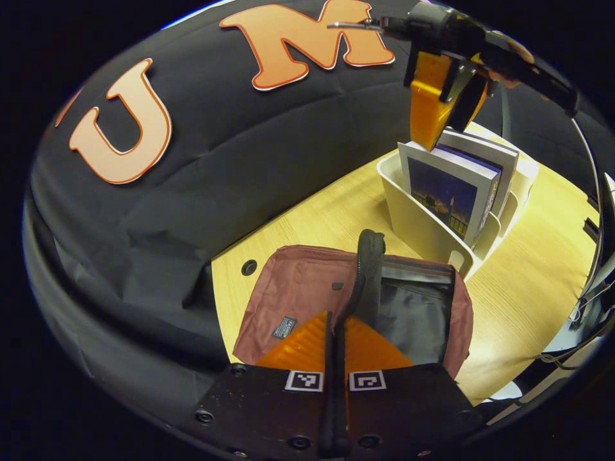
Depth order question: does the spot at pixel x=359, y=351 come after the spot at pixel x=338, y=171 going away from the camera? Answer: no
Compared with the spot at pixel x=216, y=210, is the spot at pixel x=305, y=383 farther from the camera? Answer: no
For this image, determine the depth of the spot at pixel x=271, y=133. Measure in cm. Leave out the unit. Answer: 39.7
